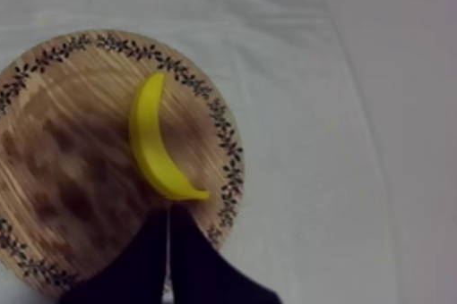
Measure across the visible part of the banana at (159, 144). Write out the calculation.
Physical size: about 12.1 cm
Opposite edges: (139, 90), (180, 199)
Size in the image = sqrt((180 - 139)^2 + (199 - 90)^2) = 116 px
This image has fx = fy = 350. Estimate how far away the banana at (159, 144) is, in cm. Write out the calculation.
Depth = focal length * physical size / size in the image = 350 * 12.1 / 116 = 36.5 cm
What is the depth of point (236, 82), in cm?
41.9
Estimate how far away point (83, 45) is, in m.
0.374
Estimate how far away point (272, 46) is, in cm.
44.6
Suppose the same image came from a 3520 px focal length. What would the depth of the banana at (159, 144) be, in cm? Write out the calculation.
Depth = focal length * physical size / size in the image = 3520 * 12.1 / 116 = 367.2 cm
